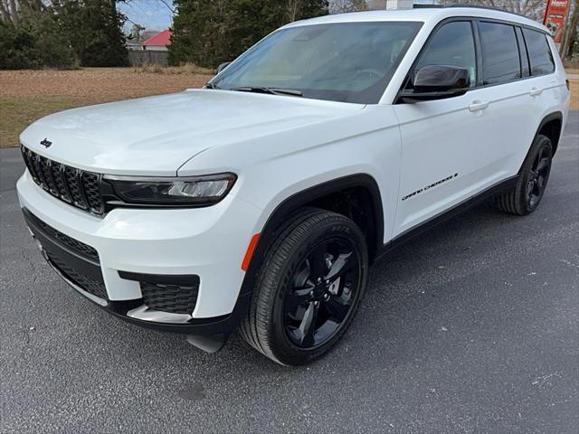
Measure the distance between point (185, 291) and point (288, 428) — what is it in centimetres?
81

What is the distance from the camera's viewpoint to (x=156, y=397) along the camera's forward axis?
2453mm

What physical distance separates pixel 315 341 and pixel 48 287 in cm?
201

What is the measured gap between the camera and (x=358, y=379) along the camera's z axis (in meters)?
2.60

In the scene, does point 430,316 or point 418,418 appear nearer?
point 418,418

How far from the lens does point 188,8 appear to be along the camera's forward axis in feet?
113

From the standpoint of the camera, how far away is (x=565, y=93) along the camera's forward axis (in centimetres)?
521

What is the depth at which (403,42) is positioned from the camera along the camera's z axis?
3.12 meters

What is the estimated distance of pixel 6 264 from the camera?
12.5 ft

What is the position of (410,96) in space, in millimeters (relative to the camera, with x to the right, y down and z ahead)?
(713, -713, 2918)

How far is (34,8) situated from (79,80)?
23.5 m

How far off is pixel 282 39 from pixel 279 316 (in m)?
2.39

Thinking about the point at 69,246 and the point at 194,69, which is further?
the point at 194,69

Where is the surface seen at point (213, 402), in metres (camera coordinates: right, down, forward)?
(-0.37, 0.91, 2.42)

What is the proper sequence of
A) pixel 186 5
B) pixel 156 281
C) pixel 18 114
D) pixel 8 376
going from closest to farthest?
pixel 156 281, pixel 8 376, pixel 18 114, pixel 186 5

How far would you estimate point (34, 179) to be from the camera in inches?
108

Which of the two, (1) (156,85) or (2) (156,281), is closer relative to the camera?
(2) (156,281)

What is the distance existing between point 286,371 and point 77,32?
39.6m

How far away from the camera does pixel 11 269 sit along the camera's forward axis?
3.72 meters

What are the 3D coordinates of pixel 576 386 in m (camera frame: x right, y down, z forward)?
(1.49, 0.88, 2.56)

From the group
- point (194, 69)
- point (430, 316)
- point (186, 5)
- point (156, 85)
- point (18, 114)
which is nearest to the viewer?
point (430, 316)

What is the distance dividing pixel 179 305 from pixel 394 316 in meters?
1.56

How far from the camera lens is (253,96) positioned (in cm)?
315
